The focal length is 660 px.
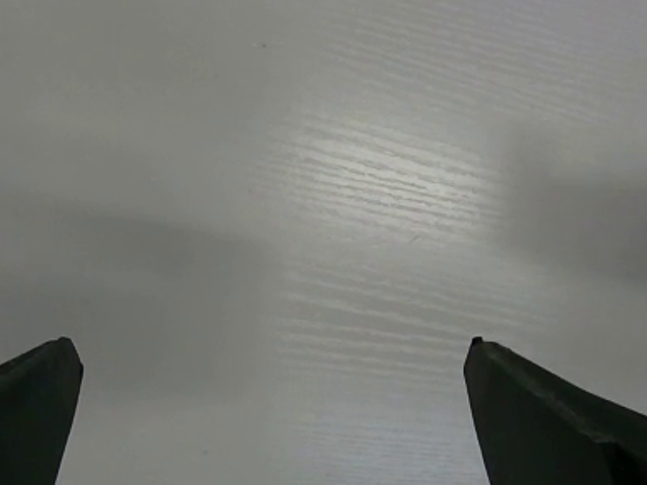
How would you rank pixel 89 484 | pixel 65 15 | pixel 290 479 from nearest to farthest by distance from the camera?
1. pixel 65 15
2. pixel 89 484
3. pixel 290 479

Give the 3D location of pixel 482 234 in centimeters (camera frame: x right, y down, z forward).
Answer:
(6.5, -0.3, 27.1)

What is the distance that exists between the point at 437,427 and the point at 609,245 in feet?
0.35

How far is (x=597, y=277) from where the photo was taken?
0.945ft

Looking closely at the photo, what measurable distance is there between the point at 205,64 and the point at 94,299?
0.10m

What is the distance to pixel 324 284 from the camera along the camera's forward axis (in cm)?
25.8

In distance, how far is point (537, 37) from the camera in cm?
26.4

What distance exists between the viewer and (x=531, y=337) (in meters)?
0.28

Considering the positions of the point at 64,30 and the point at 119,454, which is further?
the point at 119,454

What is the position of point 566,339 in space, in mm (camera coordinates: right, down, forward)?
(107, 43, 289)

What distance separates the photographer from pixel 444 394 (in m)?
0.28

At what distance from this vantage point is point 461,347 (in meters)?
0.28

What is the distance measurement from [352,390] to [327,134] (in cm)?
10.4

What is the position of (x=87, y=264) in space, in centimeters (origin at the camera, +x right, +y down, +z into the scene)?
(-8.6, 0.8, 23.5)

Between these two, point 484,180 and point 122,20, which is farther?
point 484,180

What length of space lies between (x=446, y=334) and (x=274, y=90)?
0.12 metres

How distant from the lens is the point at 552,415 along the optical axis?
0.10 meters

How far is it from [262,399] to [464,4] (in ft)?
0.56

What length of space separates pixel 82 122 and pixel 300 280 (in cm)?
9.9

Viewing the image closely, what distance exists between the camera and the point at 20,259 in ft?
0.75

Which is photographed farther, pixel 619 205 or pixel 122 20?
pixel 619 205

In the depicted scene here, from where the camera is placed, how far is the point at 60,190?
22.9cm

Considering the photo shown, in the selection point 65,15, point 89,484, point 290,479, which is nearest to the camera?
point 65,15
